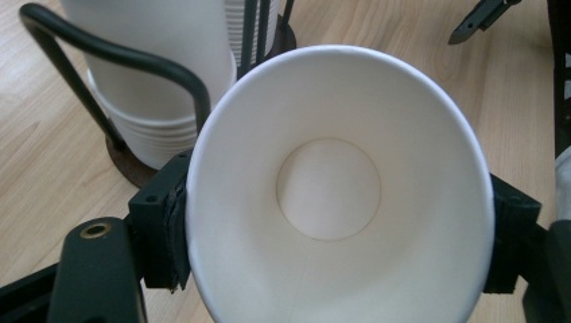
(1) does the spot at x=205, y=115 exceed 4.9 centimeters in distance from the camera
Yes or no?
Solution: Yes
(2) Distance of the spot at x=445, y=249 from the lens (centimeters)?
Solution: 7.6
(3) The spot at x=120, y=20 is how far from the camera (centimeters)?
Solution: 10.0
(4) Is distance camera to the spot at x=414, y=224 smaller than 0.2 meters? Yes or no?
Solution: Yes
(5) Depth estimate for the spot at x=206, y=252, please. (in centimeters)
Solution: 7.4
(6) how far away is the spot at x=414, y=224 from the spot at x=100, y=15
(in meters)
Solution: 0.124
